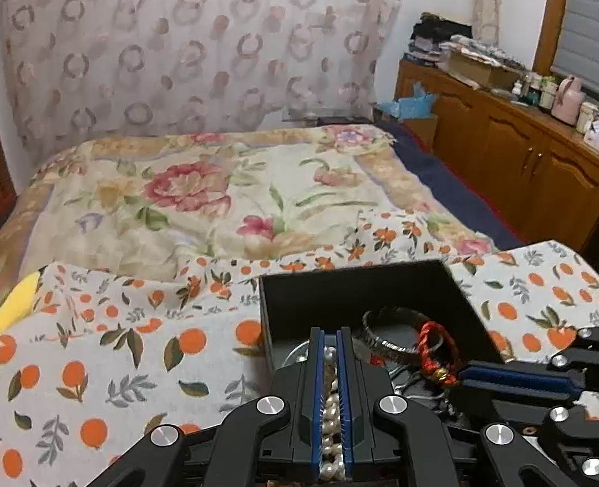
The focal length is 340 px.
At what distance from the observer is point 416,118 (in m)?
1.675

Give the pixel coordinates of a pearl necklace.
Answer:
(330, 422)

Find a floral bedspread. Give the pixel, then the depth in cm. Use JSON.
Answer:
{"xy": [221, 202], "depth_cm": 87.9}

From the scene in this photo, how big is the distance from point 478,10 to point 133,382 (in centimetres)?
228.5

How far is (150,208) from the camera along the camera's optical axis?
83.8 cm

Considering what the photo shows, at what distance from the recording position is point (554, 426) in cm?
8.5

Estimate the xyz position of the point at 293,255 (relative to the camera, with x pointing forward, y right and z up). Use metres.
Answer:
(0.691, -0.012, -0.024)

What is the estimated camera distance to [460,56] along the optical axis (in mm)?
1467

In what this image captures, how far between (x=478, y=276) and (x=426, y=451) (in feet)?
0.924

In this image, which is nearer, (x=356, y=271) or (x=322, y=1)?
(x=356, y=271)

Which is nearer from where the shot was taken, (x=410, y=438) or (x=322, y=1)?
(x=410, y=438)

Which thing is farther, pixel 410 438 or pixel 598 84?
pixel 598 84

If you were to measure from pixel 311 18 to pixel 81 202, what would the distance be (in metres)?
1.550

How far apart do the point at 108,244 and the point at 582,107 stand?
1903 mm

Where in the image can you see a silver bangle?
(387,328)

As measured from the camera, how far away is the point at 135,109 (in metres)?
1.638

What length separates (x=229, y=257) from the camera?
697 millimetres

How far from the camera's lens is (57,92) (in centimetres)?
139.0

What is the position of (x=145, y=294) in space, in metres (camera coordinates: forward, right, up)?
(0.525, -0.259, -0.083)

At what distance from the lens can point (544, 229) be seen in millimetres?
1195
